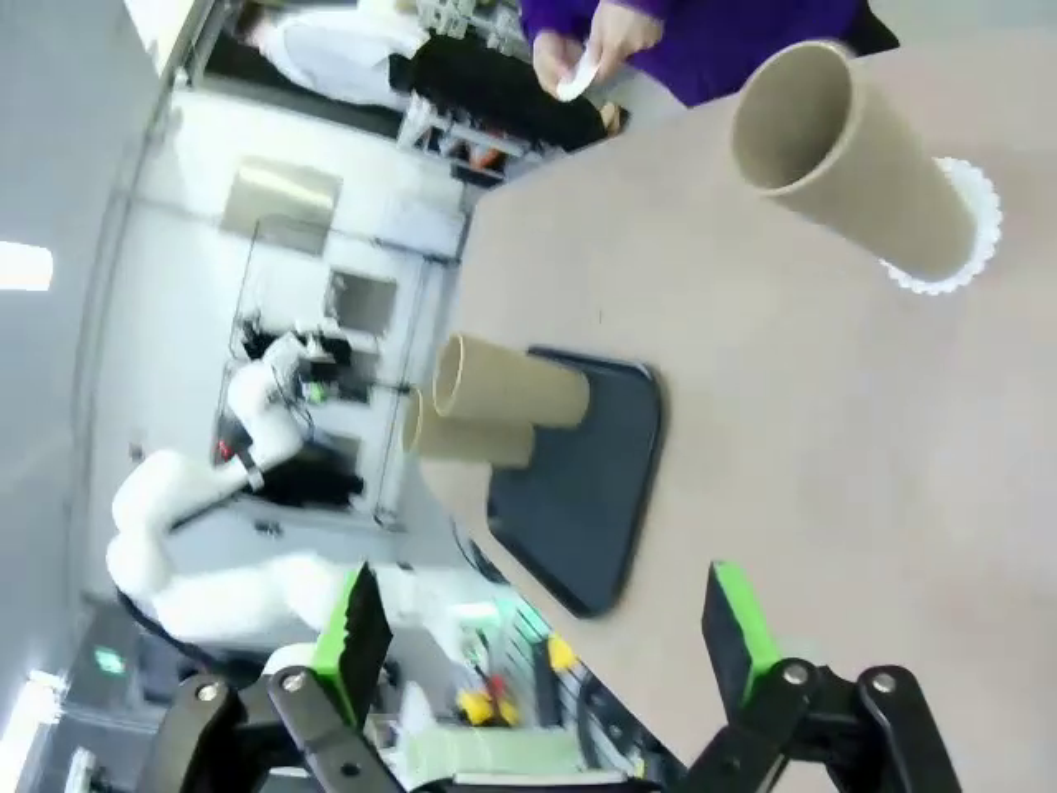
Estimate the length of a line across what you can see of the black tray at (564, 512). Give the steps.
Real span ≈ 26.0 cm
Edges: (545, 583), (602, 359)
Apparent span = √((602 − 545)² + (583 − 359)²) = 231 px
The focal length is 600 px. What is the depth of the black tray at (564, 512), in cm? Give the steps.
Distance from the camera = focal length × real span / apparent span = 600 × 26.0 / 231 = 67.5 cm
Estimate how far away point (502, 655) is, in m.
1.043
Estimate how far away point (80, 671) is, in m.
3.153
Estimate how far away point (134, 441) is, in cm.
355.2
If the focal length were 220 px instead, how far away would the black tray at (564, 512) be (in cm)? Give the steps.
Distance from the camera = focal length × real span / apparent span = 220 × 26.0 / 231 = 24.8 cm
